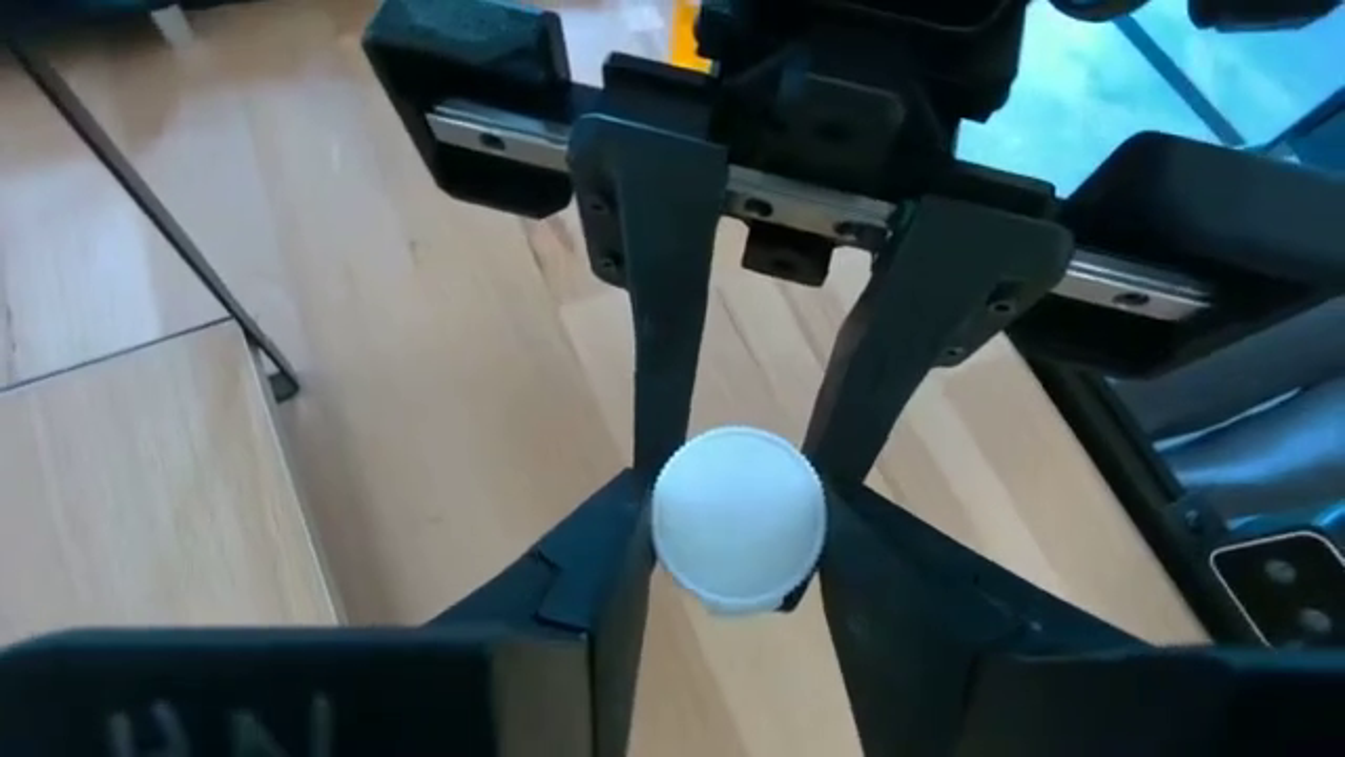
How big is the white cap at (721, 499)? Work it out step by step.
True size ≈ 2.4 cm
Edges: (675, 453), (801, 580)
Size in pixels = √((801 - 675)² + (580 - 453)²) = 179 px
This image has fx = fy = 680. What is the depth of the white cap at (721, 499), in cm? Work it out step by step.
Depth = focal length · true size / size in pixels = 680 · 2.4 / 179 = 9.1 cm
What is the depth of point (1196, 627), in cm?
26.9
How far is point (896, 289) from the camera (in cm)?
12.5
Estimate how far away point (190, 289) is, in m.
0.263
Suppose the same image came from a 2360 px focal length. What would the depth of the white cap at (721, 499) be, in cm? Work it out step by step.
Depth = focal length · true size / size in pixels = 2360 · 2.4 / 179 = 31.6 cm
